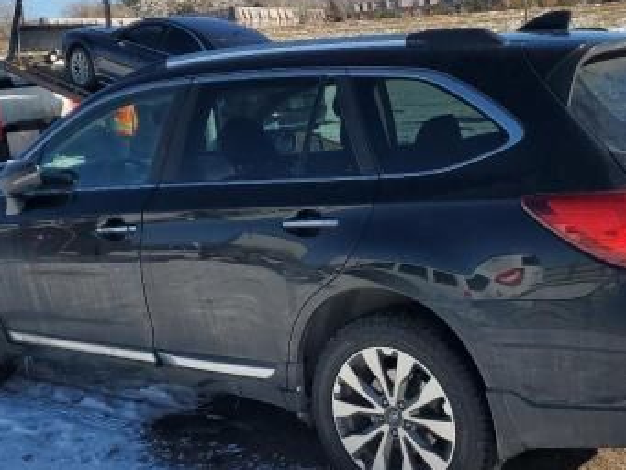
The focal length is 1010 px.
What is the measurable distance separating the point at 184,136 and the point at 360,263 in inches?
48.6

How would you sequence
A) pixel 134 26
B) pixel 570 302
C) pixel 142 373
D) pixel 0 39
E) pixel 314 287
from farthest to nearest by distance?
pixel 0 39 → pixel 134 26 → pixel 142 373 → pixel 314 287 → pixel 570 302

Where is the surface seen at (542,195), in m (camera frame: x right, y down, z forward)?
(0.78, -0.13, 3.39)

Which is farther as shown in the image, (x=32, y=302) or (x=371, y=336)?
(x=32, y=302)

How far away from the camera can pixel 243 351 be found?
4.29m

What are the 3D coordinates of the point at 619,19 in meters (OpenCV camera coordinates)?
(17.90, -12.58, 58.56)

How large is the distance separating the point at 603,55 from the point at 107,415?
304cm

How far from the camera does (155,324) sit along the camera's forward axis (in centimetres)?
463

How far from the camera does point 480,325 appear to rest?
3.49 m

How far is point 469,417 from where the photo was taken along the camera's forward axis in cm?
358

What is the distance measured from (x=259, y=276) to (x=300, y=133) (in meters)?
0.61

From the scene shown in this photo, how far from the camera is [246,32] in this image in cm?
1150

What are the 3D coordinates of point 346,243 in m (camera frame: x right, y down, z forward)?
(0.13, 0.03, 3.83)

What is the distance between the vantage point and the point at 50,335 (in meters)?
5.21

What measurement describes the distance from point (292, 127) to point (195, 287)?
826 millimetres

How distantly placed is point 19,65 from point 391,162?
979 cm

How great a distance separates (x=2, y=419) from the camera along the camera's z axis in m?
5.29

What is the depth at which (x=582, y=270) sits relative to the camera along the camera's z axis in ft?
10.8

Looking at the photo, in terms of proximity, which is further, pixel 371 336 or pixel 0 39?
pixel 0 39

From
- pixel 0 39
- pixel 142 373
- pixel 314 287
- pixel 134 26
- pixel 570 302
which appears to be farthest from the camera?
pixel 0 39

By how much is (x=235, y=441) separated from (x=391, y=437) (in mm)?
1162

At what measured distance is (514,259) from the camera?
340 cm

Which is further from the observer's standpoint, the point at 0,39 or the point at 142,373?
the point at 0,39
